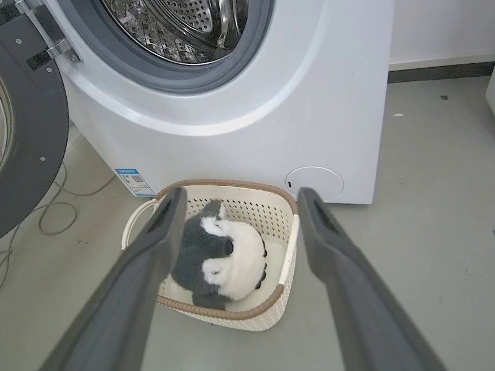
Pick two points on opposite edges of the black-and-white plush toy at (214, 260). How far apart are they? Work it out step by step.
Actual size ≈ 15.4 cm
Opposite edges: (184, 287), (253, 227)
Size in pixels = √((253 − 184)² + (287 − 227)²) = 91 px
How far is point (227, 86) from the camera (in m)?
0.462
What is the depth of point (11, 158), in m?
0.437
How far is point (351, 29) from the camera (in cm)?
33.6
